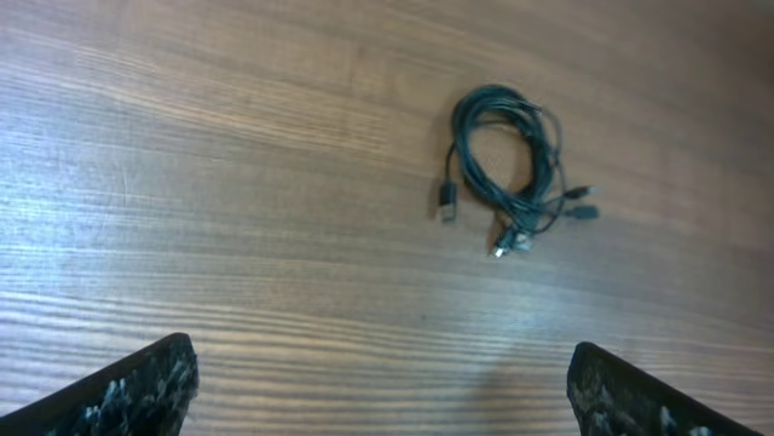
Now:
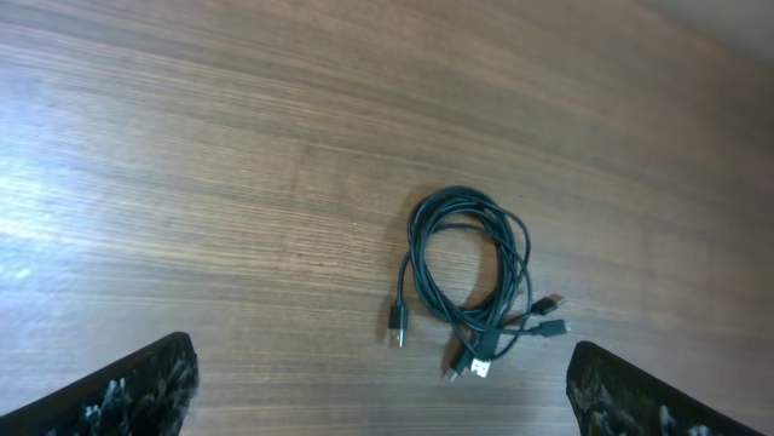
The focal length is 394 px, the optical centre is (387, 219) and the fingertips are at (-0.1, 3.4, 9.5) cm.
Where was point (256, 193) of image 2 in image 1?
[320, 82]
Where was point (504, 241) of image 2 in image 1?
[538, 135]
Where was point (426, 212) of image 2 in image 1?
[468, 105]
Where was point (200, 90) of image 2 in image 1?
out of view
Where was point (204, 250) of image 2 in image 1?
[278, 126]
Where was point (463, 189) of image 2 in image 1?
[501, 88]
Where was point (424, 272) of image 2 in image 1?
[470, 155]
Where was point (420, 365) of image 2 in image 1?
[467, 242]
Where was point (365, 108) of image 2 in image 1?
[408, 19]
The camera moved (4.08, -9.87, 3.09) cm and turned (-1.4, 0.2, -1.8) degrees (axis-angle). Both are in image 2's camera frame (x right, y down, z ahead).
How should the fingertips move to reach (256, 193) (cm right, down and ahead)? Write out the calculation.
Same point in image 1: (320, 82)
Lens distortion: small
With the camera's turn undone = (320, 82) rotated by (1.4, -0.2, 1.8) degrees = (323, 69)
Parallax in y = 69 - 193 = -124 px
Pixels from centre = 69 - 219 = -150 px
Depth = (focal length * move down - pixels from centre * move ahead) / parallax = (394 * (-9.87) - (-150) * 3.09) / (-124) = (-3888.78 - (-463.5)) / (-124) = -3425.28 / (-124) = 27.6 cm
Right of the camera = (x - centre x) * depth / focal length = (256 - 387) * 27.6 / 394 = -9.2 cm
Down from the camera = (y - centre y) * depth / focal length = (193 - 219) * 27.6 / 394 = -1.8 cm
From the fingertips = (right, down, depth) - fingertips = (-9.2, -1.8, 27.6) - (-0.1, 3.4, 9.5) = (-9.1, -5.2, 18.1) cm
Would the fingertips close on that exact spot? no
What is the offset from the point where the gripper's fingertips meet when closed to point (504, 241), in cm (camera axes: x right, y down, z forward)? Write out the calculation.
Same point in image 1: (538, 135)
Lens distortion: small
With the camera's turn undone = (538, 135) rotated by (1.4, -0.2, 1.8) degrees = (540, 130)
Parallax in y = 130 - 241 = -111 px
Pixels from centre = 130 - 219 = -89 px
Depth = (focal length * move down - pixels from centre * move ahead) / parallax = (394 * (-9.87) - (-89) * 3.09) / (-111) = (-3888.78 - (-275.01)) / (-111) = -3613.77 / (-111) = 32.6 cm
Right of the camera = (x - centre x) * depth / focal length = (504 - 387) * 32.6 / 394 = 9.7 cm
Down from the camera = (y - centre y) * depth / focal length = (241 - 219) * 32.6 / 394 = 1.8 cm
From the fingertips = (right, down, depth) - fingertips = (9.7, 1.8, 32.6) - (-0.1, 3.4, 9.5) = (9.8, -1.6, 23.1) cm
Would the fingertips close on that exact spot? no
